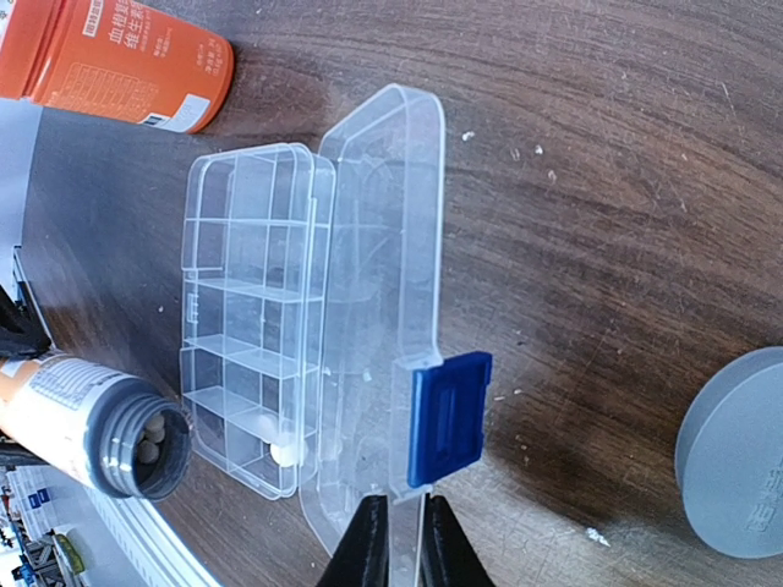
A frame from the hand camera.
> Would a block dropped immediately to the image-left of the blue latch crowd the space between the blue latch and the grey cap located at [735, 453]?
no
> If you stuck a marker halfway between the grey cap located at [735, 453] and the blue latch, which side of the marker would the blue latch be on, left or right?
left
